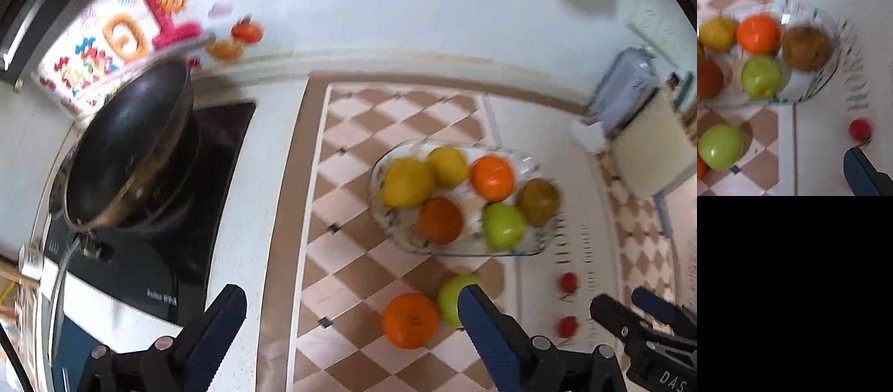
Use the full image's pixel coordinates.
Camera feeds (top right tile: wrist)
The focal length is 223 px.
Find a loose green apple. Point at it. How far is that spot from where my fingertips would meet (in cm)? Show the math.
Where the fingertips would meet: at (765, 150), depth ≈ 12.9 cm
Loose green apple: at (720, 146), depth ≈ 26.1 cm
Ahead = object depth − fingertip depth = 26.1 − 12.9 = 13.2 cm
Right of the fingertips ≈ -5.3 cm
Down from the fingertips ≈ 3.3 cm
Straight-line distance = √(ahead² + right² + down²) = √(13.2² + (-5.3)² + 3.3²) = 14.6 cm
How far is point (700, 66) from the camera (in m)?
0.294
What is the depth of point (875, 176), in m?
0.081
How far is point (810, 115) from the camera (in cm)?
29.5
